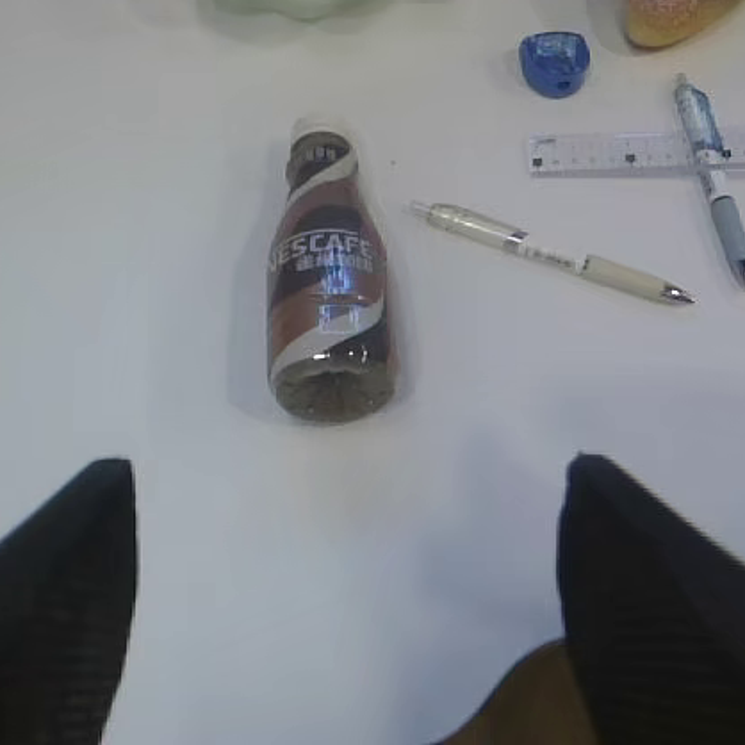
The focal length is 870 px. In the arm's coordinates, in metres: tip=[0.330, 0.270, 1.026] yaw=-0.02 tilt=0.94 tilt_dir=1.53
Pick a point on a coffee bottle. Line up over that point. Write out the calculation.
Coffee bottle: pixel (330, 286)
Where the gripper would land: (314, 736)
Error right in the picture ≈ 0.003 m
Error up in the picture ≈ 0.165 m
Picture right, in the arm's axes = (cos(yaw), sin(yaw)) = (cos(-0.02), sin(-0.02)) = (1.000, -0.020)
Picture up, in the arm's axes = (-sin(yaw), cos(yaw)) = (0.020, 1.000)
Move = error right × picture right + error up × picture up = 0.003 × (1.000, -0.020) + 0.165 × (0.020, 1.000) = (0.006, 0.165) m
New position = tip + move = (0.330, 0.270) + (0.006, 0.165) = (0.336, 0.435) m
Distance to move = √(0.006² + 0.165²) = 0.165 m
Lined up before moving (within 0.02 m)? 0.165 ≥ 0.02, so no
